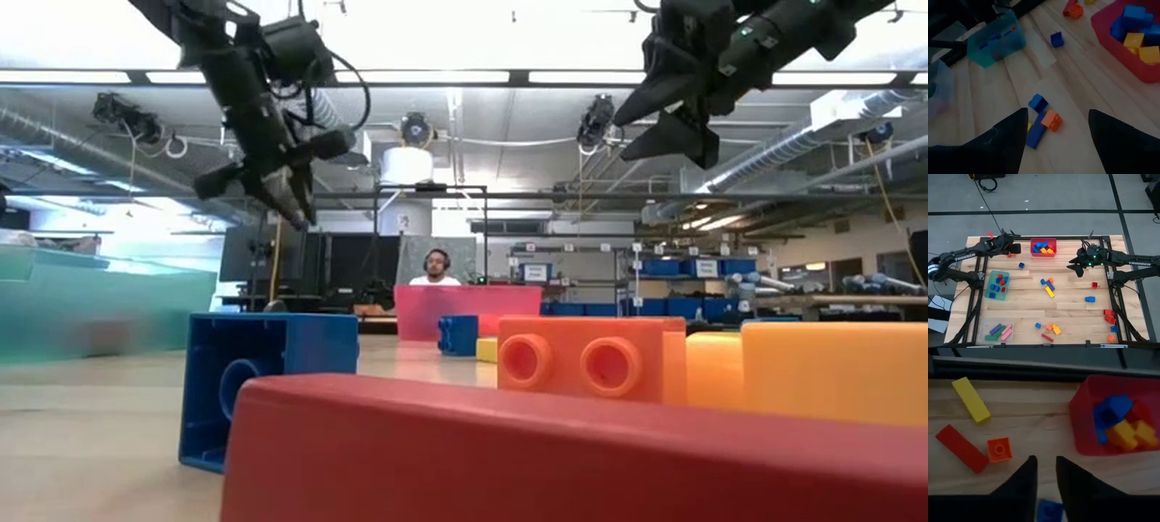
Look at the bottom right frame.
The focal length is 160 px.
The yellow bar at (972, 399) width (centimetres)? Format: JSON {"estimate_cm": 2.6}
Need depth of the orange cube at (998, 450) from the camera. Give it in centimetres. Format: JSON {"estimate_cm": 21.9}
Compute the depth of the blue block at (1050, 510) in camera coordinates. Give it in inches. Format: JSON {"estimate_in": 9.1}
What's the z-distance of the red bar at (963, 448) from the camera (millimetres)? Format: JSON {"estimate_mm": 212}
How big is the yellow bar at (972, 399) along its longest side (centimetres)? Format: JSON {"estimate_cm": 7.4}
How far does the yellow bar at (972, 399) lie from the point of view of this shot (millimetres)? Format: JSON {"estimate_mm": 232}
